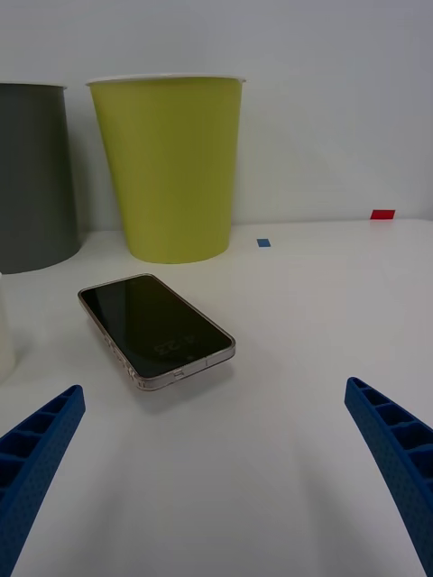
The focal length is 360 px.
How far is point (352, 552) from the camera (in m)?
0.172
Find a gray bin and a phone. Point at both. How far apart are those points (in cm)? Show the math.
Gray bin: pixel (38, 217), depth: about 46.8 cm
Phone: pixel (155, 335), depth: about 27.3 cm
Offset across the image: about 23.1 cm
Depth offset = 46.8 - 27.3 = 19.5 cm
Total distance = sqrt(offset across the image^2 + depth offset^2) = sqrt(23.1^2 + 19.5^2) = 30.2 cm
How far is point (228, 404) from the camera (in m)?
0.261
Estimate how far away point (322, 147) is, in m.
0.602
